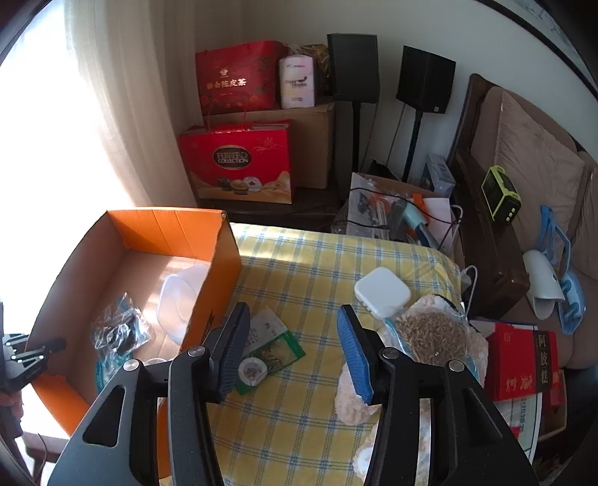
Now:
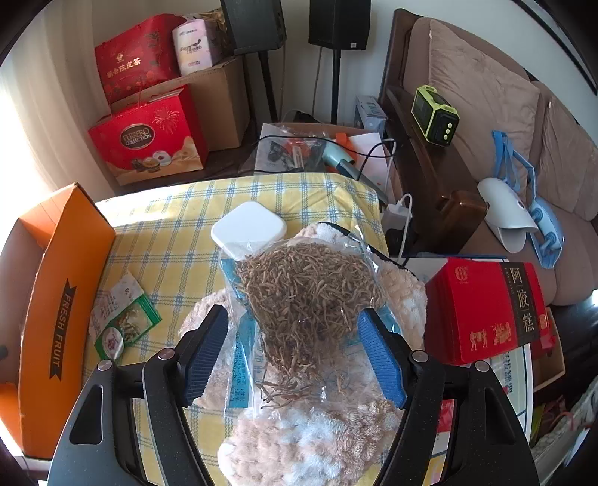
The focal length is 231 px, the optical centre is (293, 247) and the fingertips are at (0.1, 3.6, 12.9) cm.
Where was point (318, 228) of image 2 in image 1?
[435, 300]
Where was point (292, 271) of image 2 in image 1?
[431, 331]
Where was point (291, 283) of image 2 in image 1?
[431, 339]
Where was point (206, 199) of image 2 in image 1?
[338, 254]
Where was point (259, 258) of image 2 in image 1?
[409, 320]
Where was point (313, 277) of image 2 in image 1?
[440, 335]
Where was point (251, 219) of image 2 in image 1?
[388, 283]
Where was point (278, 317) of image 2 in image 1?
[427, 360]
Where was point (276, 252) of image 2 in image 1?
[421, 317]
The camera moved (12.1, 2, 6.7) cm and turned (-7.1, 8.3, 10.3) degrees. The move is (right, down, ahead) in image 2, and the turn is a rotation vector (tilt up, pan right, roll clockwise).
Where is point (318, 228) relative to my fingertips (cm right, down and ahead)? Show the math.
Same point in image 1: (435, 300)
Lens distortion: too large to triangulate
Depth by eye ≈ 19.6 cm
Right of the camera = (x - centre x) · depth / focal length = (318 - 293) · 19.6 / 231 = 2.1 cm
Down from the camera = (y - centre y) · depth / focal length = (228 - 247) · 19.6 / 231 = -1.6 cm
From the fingertips = (right, down, depth) - fingertips = (2.1, -1.6, 19.6) - (0.1, 3.6, 12.9) = (2.0, -5.2, 6.7) cm
Between the fingers? no
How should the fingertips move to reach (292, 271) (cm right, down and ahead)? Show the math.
Same point in image 1: (431, 331)
Lens distortion: too large to triangulate
Depth by eye ≈ 14.8 cm
Right of the camera = (x - centre x) · depth / focal length = (292 - 293) · 14.8 / 231 = -0.1 cm
Down from the camera = (y - centre y) · depth / focal length = (271 - 247) · 14.8 / 231 = 1.5 cm
From the fingertips = (right, down, depth) - fingertips = (-0.1, 1.5, 14.8) - (0.1, 3.6, 12.9) = (-0.2, -2.1, 1.9) cm
Between the fingers? no
